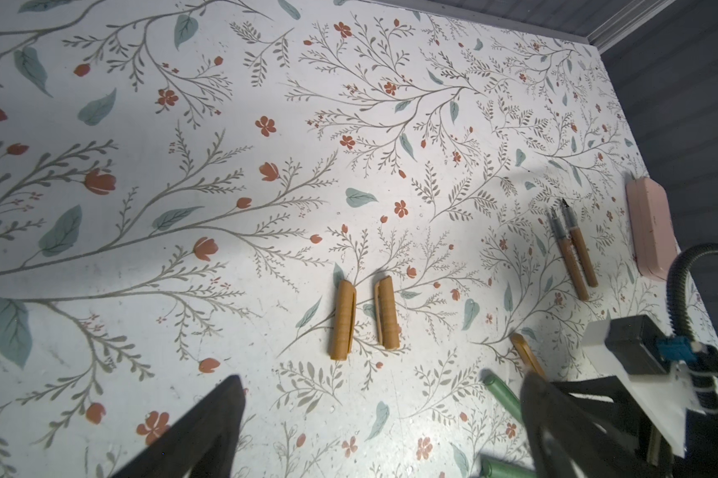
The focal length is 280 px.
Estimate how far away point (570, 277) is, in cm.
37.4
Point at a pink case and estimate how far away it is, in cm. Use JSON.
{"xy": [647, 199], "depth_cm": 47.0}
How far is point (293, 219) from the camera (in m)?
0.23
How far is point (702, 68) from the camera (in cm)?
51.8
